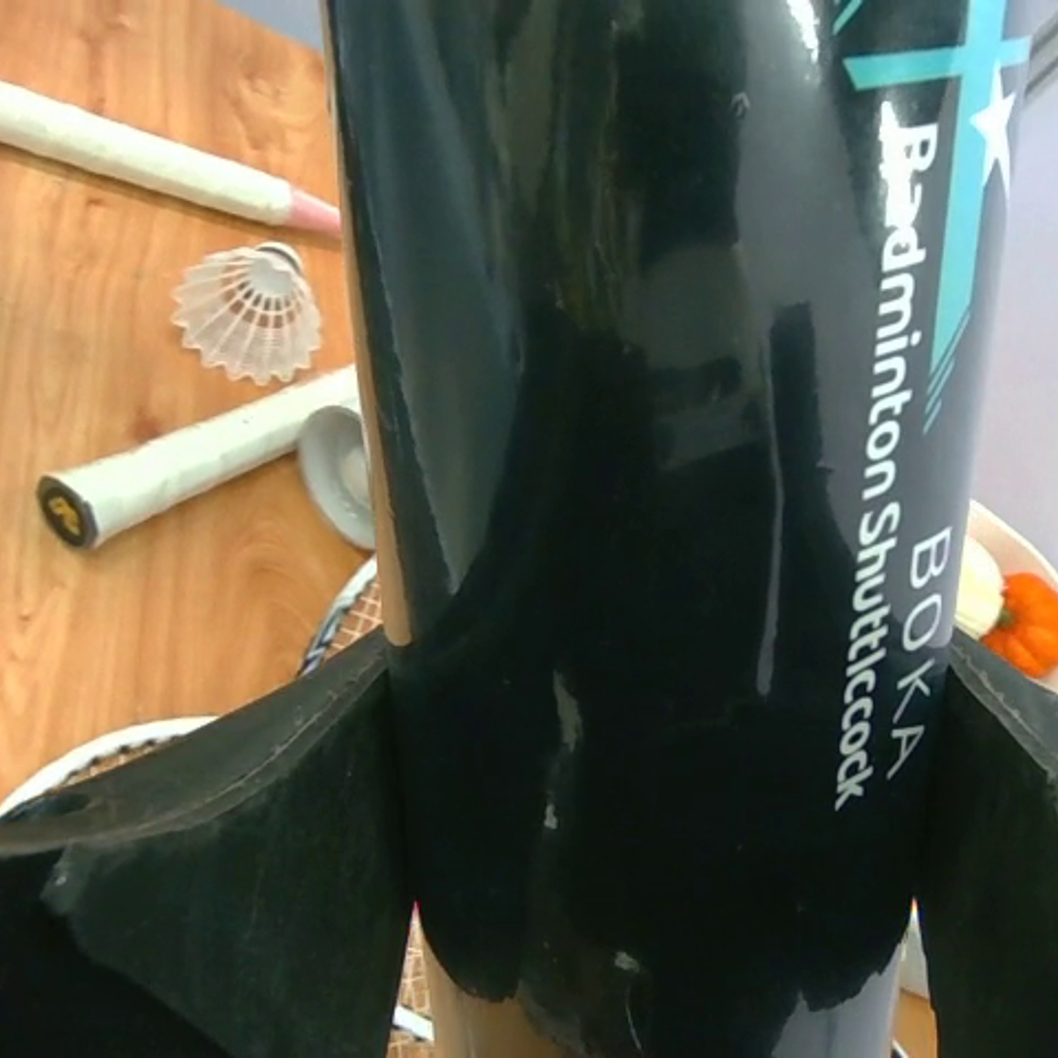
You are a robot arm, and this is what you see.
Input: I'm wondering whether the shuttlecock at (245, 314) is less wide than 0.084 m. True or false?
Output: True.
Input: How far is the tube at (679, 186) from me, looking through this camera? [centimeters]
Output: ~7.3 cm.
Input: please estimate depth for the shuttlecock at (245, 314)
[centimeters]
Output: ~43.5 cm.
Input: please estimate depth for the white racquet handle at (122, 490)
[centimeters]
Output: ~34.8 cm.
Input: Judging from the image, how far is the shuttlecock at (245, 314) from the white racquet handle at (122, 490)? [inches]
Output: ~4.8 in.
